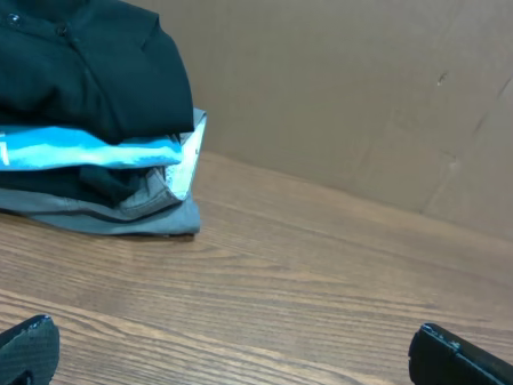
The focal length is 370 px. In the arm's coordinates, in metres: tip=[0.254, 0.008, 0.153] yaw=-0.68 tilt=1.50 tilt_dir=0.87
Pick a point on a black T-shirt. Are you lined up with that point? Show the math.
Black T-shirt: pixel (65, 63)
Where the gripper would land if lowered straight down: below the image
Gap right in the image ≈ -0.144 m
Gap up in the image ≈ 0.258 m
Image right, in the arm's axes = (cos(yaw), sin(yaw)) = (cos(-0.68), sin(-0.68)) = (0.778, -0.629)
Image up, in the arm's axes = (-sin(yaw), cos(yaw)) = (0.629, 0.778)
Move = gap right · image right + gap up · image up = -0.144 · (0.778, -0.629) + 0.258 · (0.629, 0.778) = (0.050, 0.291) m
Target = tip + move = (0.254, 0.008) + (0.050, 0.291) = (0.304, 0.299) m
Length of the move = √(0.050² + 0.291²) = 0.295 m
Lined up (within 0.02 m)? 0.295 ≥ 0.02, so no
